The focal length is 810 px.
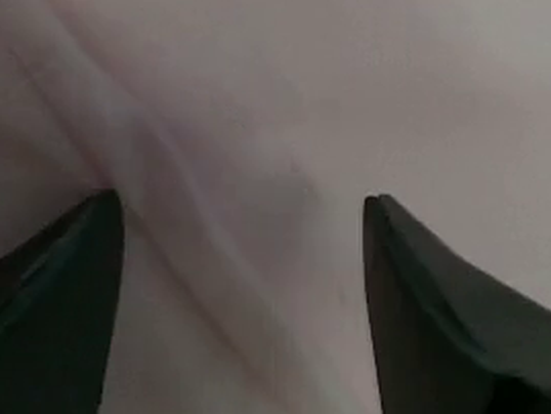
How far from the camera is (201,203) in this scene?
0.162 m

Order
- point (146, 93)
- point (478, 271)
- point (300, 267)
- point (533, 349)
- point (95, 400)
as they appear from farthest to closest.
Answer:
1. point (300, 267)
2. point (146, 93)
3. point (95, 400)
4. point (478, 271)
5. point (533, 349)

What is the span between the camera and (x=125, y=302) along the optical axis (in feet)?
0.525

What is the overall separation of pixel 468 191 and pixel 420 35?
0.040 metres

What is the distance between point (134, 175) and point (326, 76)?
0.046 m

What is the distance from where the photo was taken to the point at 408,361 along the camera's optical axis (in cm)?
10.0

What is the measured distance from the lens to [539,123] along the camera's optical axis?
198 millimetres

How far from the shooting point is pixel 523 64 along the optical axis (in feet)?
0.629

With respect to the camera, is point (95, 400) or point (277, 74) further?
point (277, 74)

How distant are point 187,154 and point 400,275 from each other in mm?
66

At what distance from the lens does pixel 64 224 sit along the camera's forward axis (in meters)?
0.125

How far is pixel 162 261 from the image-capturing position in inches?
6.35

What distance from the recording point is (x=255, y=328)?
175 mm

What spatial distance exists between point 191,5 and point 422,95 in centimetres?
5.9

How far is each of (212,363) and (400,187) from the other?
5.7 cm

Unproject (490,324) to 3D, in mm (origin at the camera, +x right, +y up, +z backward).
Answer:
(23, -12, -87)

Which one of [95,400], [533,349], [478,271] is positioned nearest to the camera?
[533,349]

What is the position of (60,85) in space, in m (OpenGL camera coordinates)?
(-0.039, 0.022, -0.143)

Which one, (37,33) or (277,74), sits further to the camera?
(277,74)

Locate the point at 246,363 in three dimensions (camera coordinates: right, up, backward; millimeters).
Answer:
(-6, -33, -176)

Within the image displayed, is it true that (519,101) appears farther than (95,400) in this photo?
Yes

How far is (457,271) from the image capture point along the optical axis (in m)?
0.104

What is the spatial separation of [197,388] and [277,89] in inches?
2.53
